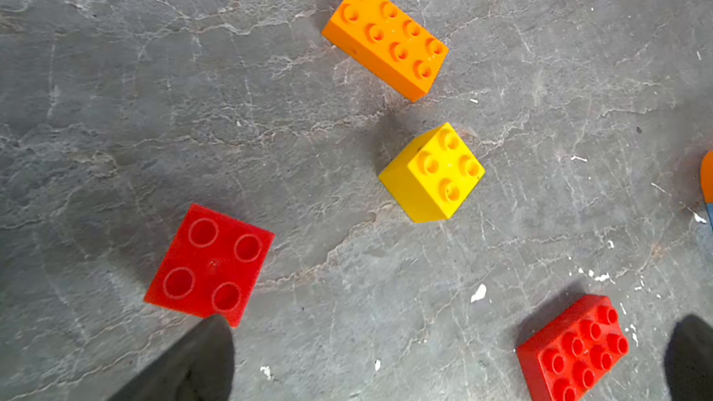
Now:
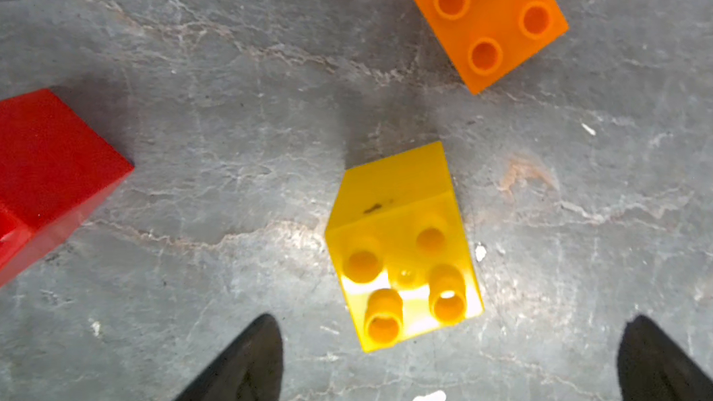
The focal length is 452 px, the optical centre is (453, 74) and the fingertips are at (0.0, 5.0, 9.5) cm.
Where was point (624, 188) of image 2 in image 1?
[502, 121]
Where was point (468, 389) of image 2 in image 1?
[493, 274]
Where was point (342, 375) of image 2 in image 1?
[428, 308]
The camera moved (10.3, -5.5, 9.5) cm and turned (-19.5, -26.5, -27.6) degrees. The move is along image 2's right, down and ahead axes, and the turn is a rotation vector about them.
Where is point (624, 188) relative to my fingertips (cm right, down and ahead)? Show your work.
Match in image 1: (502, 121)
Lens distortion: small
Without the rotation = (502, 121) rotated by (19.5, 26.5, 27.6) degrees = (744, 42)
Disparity in y = 42 - 188 = -146 px
Pixels from centre = 42 - 74 = -32 px
Depth = (focal length × move down - pixels from centre × move ahead) / disparity = (452 × (-5.5) - (-32) × 9.5) / (-146) = (-2486 - (-304)) / (-146) = -2182 / (-146) = 14.9 cm
Right of the camera ≈ 5.7 cm
Down from the camera ≈ 3.5 cm
From the fingertips = (right, down, depth) - fingertips = (5.7, 3.5, 14.9) - (0.0, 5.0, 9.5) = (5.7, -1.5, 5.4) cm
If I closed now, would that point be between the fingertips? no
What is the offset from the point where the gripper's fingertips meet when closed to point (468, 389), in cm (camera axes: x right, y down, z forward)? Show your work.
Match in image 1: (493, 274)
Lens distortion: small
Without the rotation = (493, 274) rotated by (19.5, 26.5, 27.6) degrees = (638, 170)
Disparity in y = 170 - 389 = -219 px
Pixels from centre = 170 - 74 = 96 px
Depth = (focal length × move down - pixels from centre × move ahead) / disparity = (452 × (-5.5) - 96 × 9.5) / (-219) = (-2486 - 912) / (-219) = -3398 / (-219) = 15.5 cm
Right of the camera ≈ 0.5 cm
Down from the camera ≈ 10.1 cm
From the fingertips = (right, down, depth) - fingertips = (0.5, 10.1, 15.5) - (0.0, 5.0, 9.5) = (0.5, 5.1, 6.0) cm
If I closed now, would that point be between the fingertips? no
